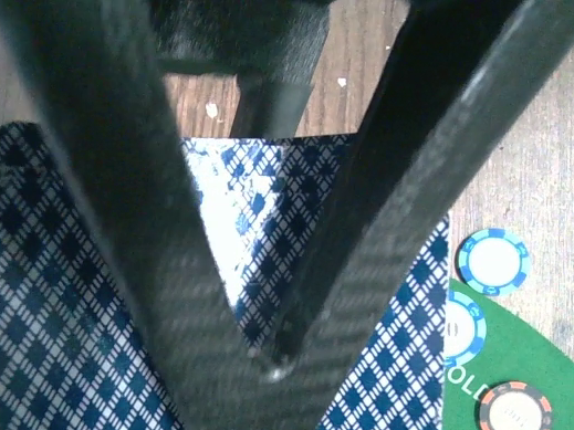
Measured from the camera, the round blue chip located at (x=492, y=259) is 26 centimetres away.
Width-wise, the round blue chip located at (x=492, y=259) comes in at 4 centimetres.
